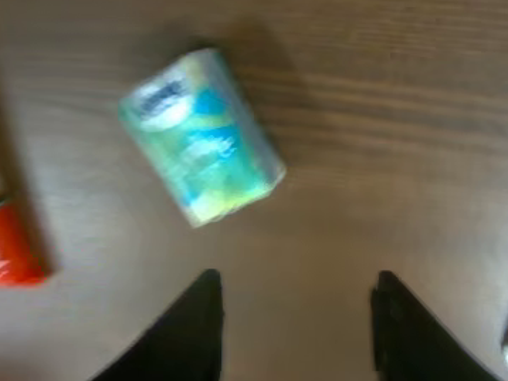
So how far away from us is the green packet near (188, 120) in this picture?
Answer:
21.1cm.
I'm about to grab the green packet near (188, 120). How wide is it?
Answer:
5.3cm.
